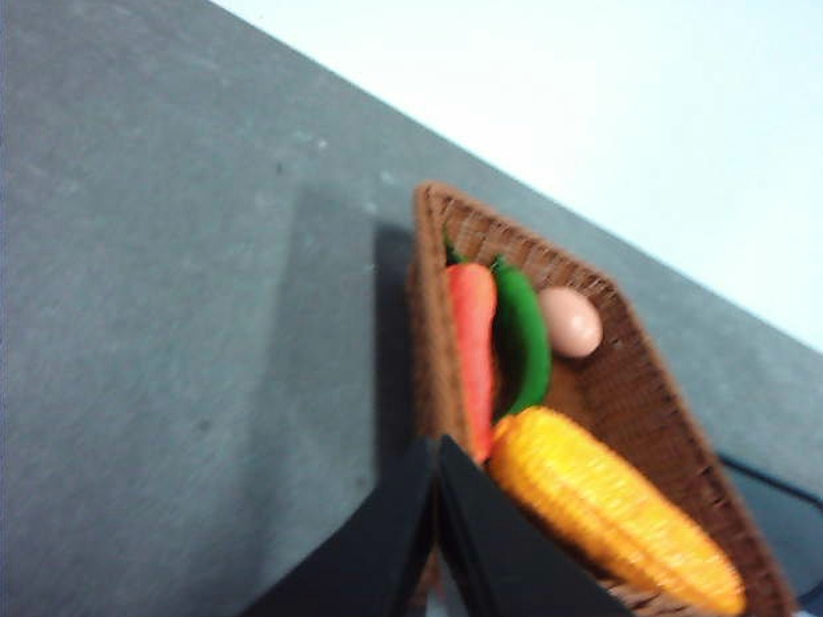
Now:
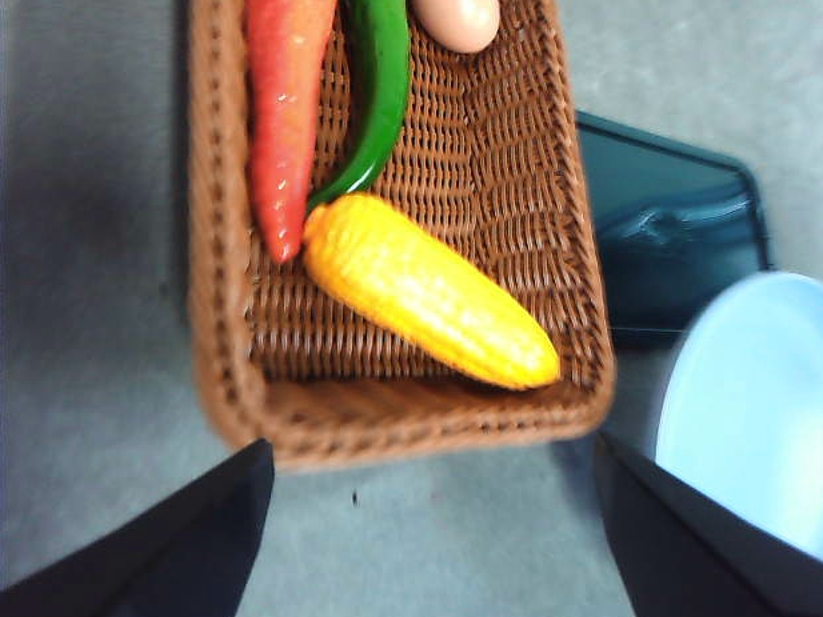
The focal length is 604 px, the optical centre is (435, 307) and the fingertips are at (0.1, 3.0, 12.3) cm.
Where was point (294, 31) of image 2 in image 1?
[476, 305]
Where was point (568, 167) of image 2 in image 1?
[688, 427]
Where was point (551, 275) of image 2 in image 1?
[700, 516]
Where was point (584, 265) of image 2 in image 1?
[733, 504]
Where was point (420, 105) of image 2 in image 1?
[551, 386]
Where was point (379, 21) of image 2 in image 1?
[527, 316]
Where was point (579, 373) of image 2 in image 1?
[760, 610]
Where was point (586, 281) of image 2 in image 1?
[739, 518]
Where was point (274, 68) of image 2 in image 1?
[463, 325]
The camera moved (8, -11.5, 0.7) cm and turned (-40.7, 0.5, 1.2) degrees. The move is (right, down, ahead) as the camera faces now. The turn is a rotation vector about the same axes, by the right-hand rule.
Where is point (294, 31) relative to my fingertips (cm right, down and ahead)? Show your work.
Match in image 1: (476, 305)
Lens distortion: small
Corrected for the turn = (476, 305) rotated by (40.7, -0.5, -1.2) degrees = (477, -217)
Disparity in y = -217 - 31 = -248 px
Pixels from centre = -217 - 307 = -524 px
Depth = (focal length * move down - pixels from centre * move ahead) / disparity = (604 * (-11.5) - (-524) * 0.7) / (-248) = (-6946 - (-366.8)) / (-248) = -6579.2 / (-248) = 26.5 cm
Right of the camera = (x - centre x) * depth / focal length = (294 - 435) * 26.5 / 604 = -6.2 cm
Down from the camera = (y - centre y) * depth / focal length = (31 - 307) * 26.5 / 604 = -12.1 cm
From the fingertips = (right, down, depth) - fingertips = (-6.2, -12.1, 26.5) - (0.1, 3.0, 12.3) = (-6.3, -15.1, 14.2) cm
Would closing now pinch that exact spot? no
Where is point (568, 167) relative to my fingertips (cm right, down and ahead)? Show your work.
Match in image 1: (688, 427)
Lens distortion: small
Corrected for the turn = (688, 427) rotated by (40.7, -0.5, -1.2) degrees = (712, -40)
Disparity in y = -40 - 167 = -207 px
Pixels from centre = -40 - 307 = -347 px
Depth = (focal length * move down - pixels from centre * move ahead) / disparity = (604 * (-11.5) - (-347) * 0.7) / (-207) = (-6946 - (-242.9)) / (-207) = -6703.1 / (-207) = 32.4 cm
Right of the camera = (x - centre x) * depth / focal length = (568 - 435) * 32.4 / 604 = 7.1 cm
Down from the camera = (y - centre y) * depth / focal length = (167 - 307) * 32.4 / 604 = -7.5 cm
From the fingertips = (right, down, depth) - fingertips = (7.1, -7.5, 32.4) - (0.1, 3.0, 12.3) = (7.0, -10.5, 20.1) cm
Would closing now pinch that exact spot? no
